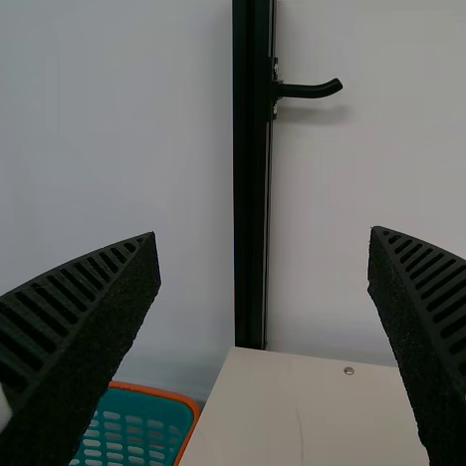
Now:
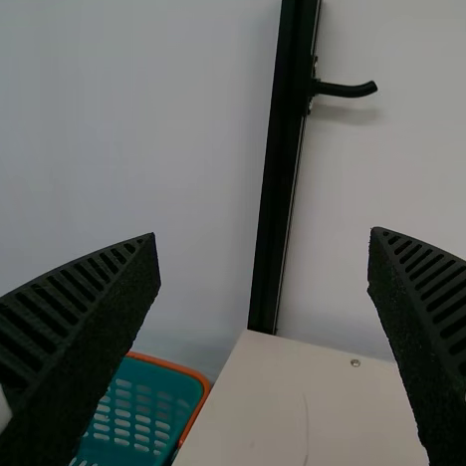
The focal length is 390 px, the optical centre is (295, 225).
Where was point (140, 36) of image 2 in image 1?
[91, 53]
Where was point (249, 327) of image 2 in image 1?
[236, 343]
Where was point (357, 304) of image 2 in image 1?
[347, 310]
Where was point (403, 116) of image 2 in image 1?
[372, 111]
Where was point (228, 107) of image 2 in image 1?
[191, 118]
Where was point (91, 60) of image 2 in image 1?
[42, 82]
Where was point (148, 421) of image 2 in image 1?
[142, 452]
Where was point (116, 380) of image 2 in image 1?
[105, 413]
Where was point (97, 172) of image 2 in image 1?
[62, 198]
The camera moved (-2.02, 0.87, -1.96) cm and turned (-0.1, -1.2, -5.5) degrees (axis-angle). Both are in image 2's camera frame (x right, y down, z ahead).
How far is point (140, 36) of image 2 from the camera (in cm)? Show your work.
Same point in image 1: (91, 53)
Lens distortion: small
With the camera's turn undone = (91, 53) rotated by (0.1, 1.2, 5.5) degrees = (118, 36)
Parallax in x = 118 - 140 = -22 px
Pixels from centre = 118 - 295 = -177 px
Depth = (focal length * move right - pixels from centre * move ahead) / parallax = (390 * (-2.02) - (-177) * (-1.96)) / (-22) = (-787.8 - 346.92) / (-22) = -1134.72 / (-22) = 51.6 cm
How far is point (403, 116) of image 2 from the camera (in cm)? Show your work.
Same point in image 1: (372, 111)
Lens distortion: small
With the camera's turn undone = (372, 111) rotated by (0.1, 1.2, 5.5) degrees = (391, 118)
Parallax in x = 391 - 403 = -12 px
Pixels from centre = 391 - 295 = 96 px
Depth = (focal length * move right - pixels from centre * move ahead) / parallax = (390 * (-2.02) - 96 * (-1.96)) / (-12) = (-787.8 - (-188.16)) / (-12) = -599.64 / (-12) = 50.0 cm
